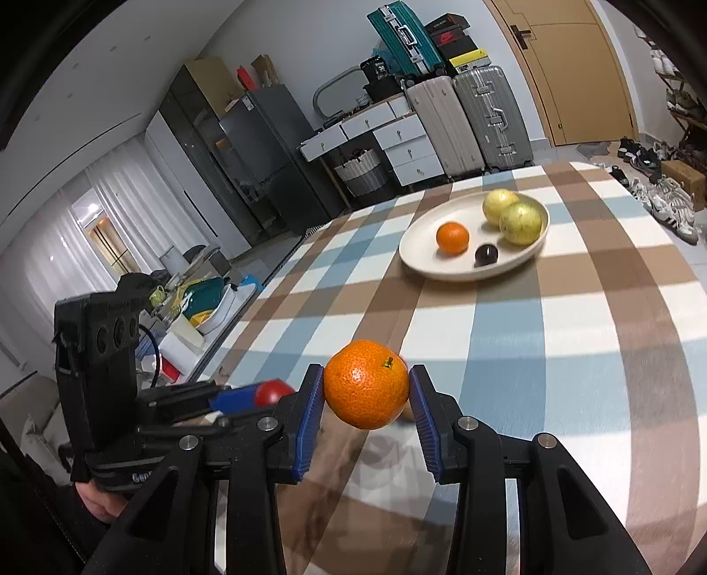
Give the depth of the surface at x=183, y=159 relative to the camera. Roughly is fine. About 224 centimetres.
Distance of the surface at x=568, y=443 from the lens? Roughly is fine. The depth is 12 centimetres.
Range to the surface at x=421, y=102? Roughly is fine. Close to 133 centimetres.
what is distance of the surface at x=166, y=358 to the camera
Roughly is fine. The surface at x=166, y=358 sits about 64 centimetres away.
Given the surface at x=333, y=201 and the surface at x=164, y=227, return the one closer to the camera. Pretty sure it's the surface at x=333, y=201.
